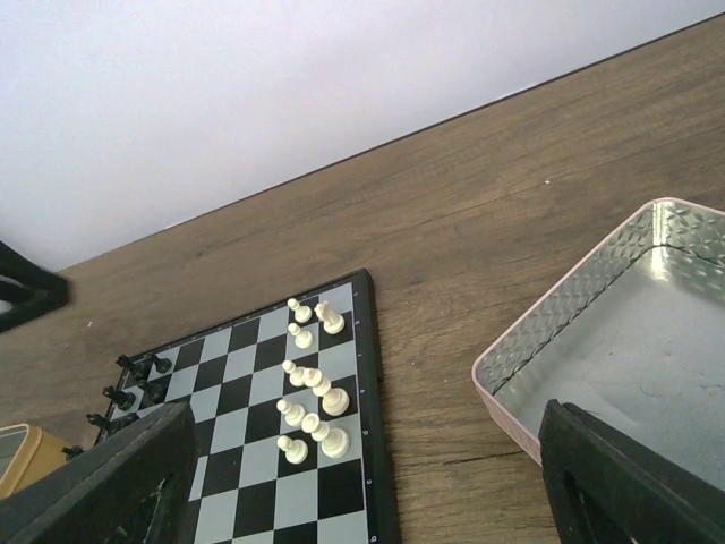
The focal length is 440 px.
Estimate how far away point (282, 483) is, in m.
0.297
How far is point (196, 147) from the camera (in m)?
0.617
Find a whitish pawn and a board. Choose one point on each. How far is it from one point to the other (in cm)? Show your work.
Whitish pawn: pixel (303, 312), depth ~ 39.0 cm
Board: pixel (250, 498), depth ~ 29.9 cm
Difference across the image ~ 12.1 cm
Depth difference = 39.0 - 29.9 = 9.1 cm
Straight-line distance = sqrt(difference across the image**2 + depth difference**2) = sqrt(12.1**2 + 9.1**2) = 15.1 cm
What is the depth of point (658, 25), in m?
0.488
